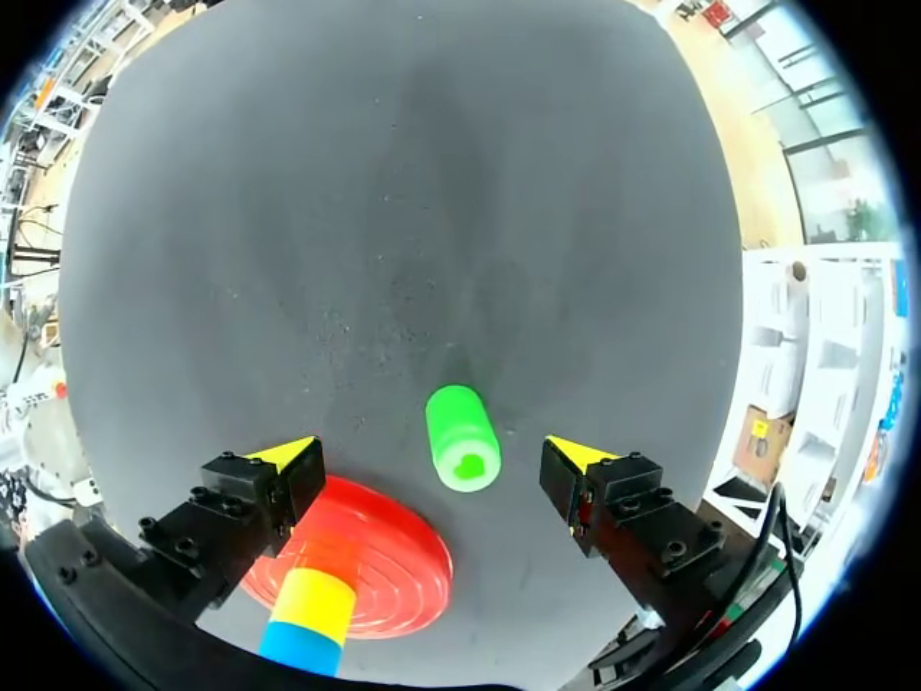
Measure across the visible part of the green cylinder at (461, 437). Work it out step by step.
Real span ≈ 2.3 cm
Edges: (430, 446), (492, 430)
Apparent span = √((492 - 430)² + (446 - 430)²) = 64 px
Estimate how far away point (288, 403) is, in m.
0.143
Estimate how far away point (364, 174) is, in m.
0.131
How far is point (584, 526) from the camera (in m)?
0.068
